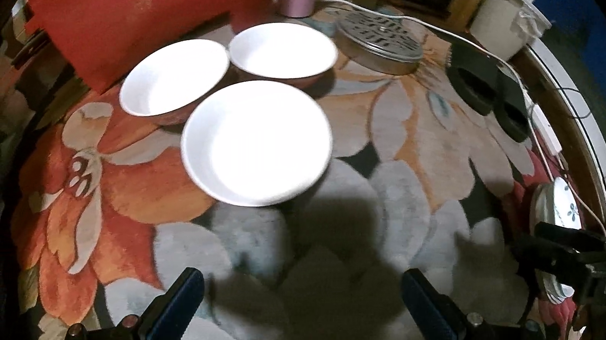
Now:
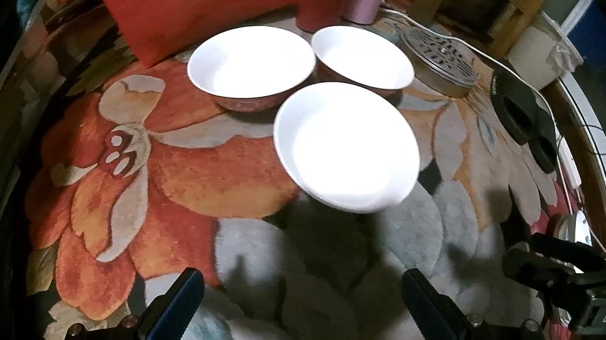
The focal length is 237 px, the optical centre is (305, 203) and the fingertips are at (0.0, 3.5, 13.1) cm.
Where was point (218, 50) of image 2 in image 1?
[148, 71]
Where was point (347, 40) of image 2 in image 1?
[270, 37]
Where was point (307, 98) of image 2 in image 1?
[215, 104]
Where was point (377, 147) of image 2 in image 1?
[293, 138]
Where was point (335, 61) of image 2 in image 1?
[252, 61]
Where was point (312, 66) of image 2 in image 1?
[224, 71]
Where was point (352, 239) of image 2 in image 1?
[276, 232]
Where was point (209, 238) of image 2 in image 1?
[149, 243]
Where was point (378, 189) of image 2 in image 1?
[289, 180]
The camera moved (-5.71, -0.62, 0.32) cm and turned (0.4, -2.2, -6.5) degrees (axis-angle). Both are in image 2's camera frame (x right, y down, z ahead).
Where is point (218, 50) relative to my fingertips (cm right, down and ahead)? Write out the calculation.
In image 1: (148, 71)
Lens distortion: too large to triangulate
Estimated depth ~ 18.9 cm
Right of the camera ~ -8.7 cm
Down from the camera ~ -15.4 cm
Offset = (right, down, depth) - fingertips = (-8.7, -15.4, 18.9) - (0.0, 3.5, 13.1) = (-8.7, -18.9, 5.8) cm
Would the fingertips close on that exact spot? no
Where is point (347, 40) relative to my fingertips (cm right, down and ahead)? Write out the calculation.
In image 1: (270, 37)
Lens distortion: too large to triangulate
Estimated depth ~ 22.2 cm
Right of the camera ~ 4.9 cm
Down from the camera ~ -18.7 cm
Offset = (right, down, depth) - fingertips = (4.9, -18.7, 22.2) - (0.0, 3.5, 13.1) = (4.9, -22.2, 9.1) cm
Would the fingertips close on that exact spot? no
